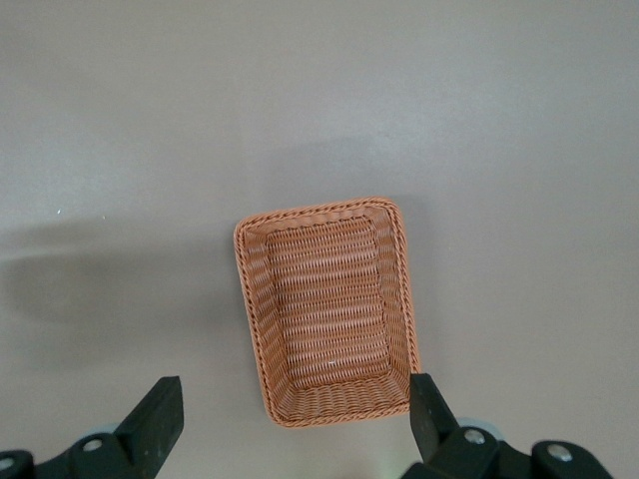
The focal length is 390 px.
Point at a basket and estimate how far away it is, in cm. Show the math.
Pixel: (324, 279)
Endpoints: (314, 206), (346, 420)
Size in the image = √((346 - 314)² + (420 - 206)²) = 216 px
Physical size ≈ 33.9 cm
Distance = focal length × physical size / size in the image = 390 × 33.9 / 216 = 61.2 cm
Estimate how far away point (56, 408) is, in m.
0.68
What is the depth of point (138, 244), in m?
0.63
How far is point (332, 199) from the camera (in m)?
0.60
